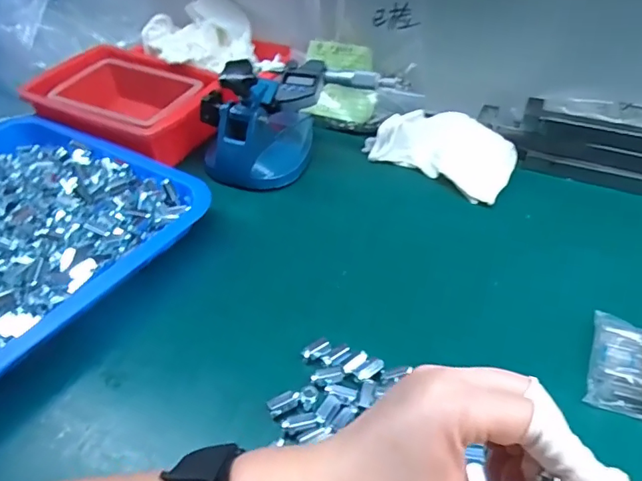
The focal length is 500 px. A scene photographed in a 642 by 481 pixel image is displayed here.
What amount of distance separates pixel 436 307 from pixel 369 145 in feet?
0.76

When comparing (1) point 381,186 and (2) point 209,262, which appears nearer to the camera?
(2) point 209,262

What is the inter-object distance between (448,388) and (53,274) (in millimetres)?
324

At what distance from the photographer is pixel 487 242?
0.46 meters

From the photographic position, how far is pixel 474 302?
0.41 meters

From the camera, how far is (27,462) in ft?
1.05

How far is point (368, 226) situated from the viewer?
19.05 inches

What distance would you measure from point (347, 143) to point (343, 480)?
437mm

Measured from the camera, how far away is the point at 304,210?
49.6cm

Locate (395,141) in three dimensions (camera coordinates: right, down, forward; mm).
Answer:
(83, -112, 559)

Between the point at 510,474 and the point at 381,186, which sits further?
the point at 381,186

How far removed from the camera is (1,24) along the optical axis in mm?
591

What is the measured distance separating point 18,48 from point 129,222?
0.35 metres

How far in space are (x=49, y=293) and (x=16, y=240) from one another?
7.3cm

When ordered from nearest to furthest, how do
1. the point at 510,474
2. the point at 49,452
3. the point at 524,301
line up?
the point at 510,474 → the point at 49,452 → the point at 524,301

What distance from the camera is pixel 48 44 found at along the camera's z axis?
650mm

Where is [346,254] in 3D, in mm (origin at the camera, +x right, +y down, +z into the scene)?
(23, 13, 449)

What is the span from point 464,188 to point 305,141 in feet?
0.61

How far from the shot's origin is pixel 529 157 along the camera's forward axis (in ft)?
1.80

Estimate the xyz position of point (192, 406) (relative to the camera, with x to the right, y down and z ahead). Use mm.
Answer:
(-88, 113, 340)

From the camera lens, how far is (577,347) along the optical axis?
0.38m

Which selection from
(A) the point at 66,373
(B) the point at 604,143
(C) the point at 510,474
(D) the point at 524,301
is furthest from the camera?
(B) the point at 604,143

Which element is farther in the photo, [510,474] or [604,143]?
[604,143]
